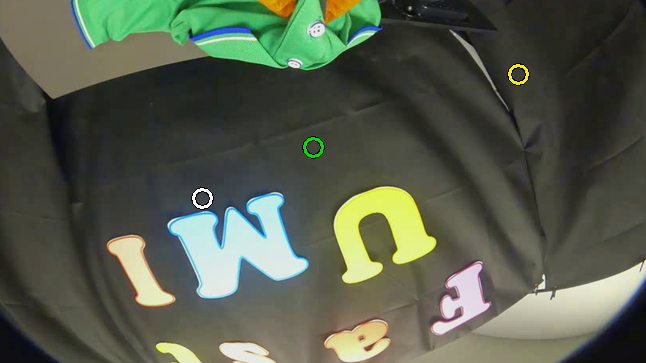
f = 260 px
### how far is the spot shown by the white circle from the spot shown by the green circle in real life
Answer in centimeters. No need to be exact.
approx 39 centimeters

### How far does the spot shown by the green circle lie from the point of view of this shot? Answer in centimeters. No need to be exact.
Maybe 80 centimeters.

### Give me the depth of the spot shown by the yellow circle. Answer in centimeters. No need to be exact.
The depth is 65 centimeters.

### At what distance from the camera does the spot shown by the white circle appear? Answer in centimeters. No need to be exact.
About 71 centimeters.

